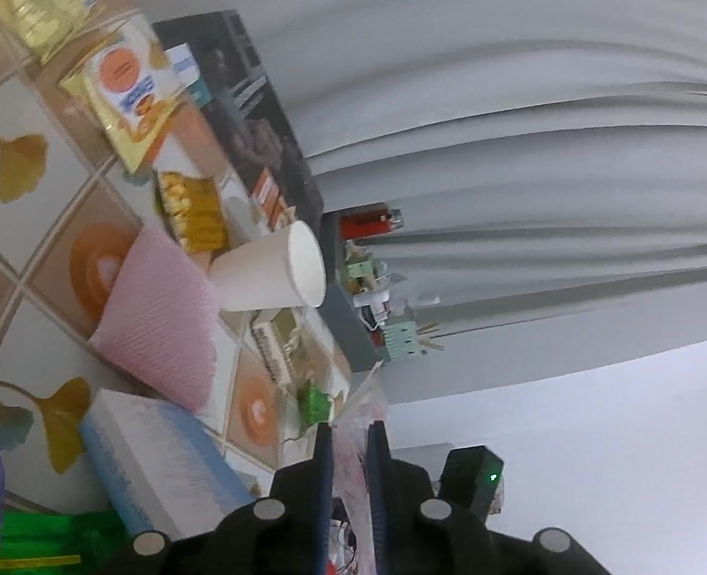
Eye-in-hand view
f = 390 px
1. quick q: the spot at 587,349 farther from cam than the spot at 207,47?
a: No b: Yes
b
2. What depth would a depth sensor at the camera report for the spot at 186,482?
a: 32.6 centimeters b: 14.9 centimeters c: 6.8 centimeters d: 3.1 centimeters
b
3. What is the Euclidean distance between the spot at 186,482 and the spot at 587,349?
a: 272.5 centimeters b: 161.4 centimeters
b
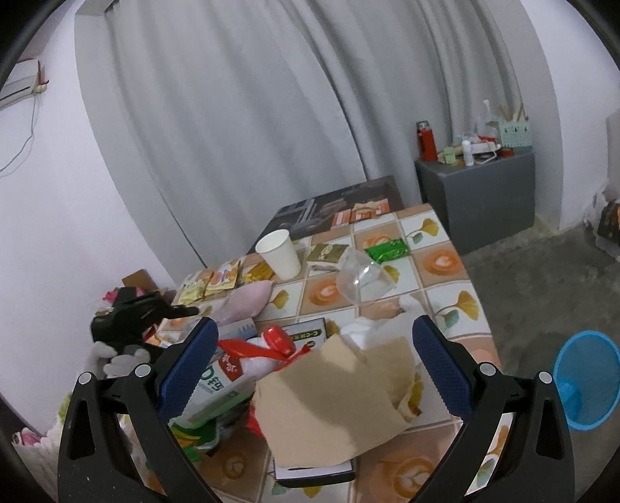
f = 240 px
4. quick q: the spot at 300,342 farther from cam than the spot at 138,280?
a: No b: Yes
a
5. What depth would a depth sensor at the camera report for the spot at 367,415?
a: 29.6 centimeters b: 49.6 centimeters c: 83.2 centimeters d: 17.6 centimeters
d
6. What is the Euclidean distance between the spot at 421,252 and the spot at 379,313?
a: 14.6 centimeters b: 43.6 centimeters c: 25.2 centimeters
a
